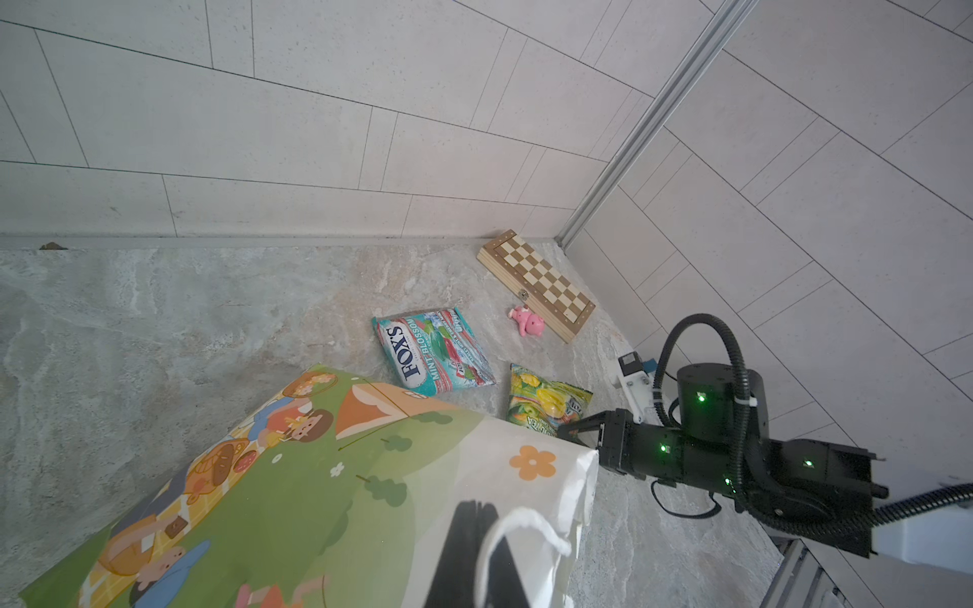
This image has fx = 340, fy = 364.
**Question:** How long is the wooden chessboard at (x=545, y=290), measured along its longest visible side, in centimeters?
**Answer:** around 24.1 centimeters

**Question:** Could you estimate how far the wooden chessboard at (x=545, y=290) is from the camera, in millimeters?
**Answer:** around 674 millimeters

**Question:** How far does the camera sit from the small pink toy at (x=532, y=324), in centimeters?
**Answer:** around 62.0 centimeters

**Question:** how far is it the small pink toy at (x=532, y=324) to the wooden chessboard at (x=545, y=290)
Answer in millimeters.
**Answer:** around 90 millimeters

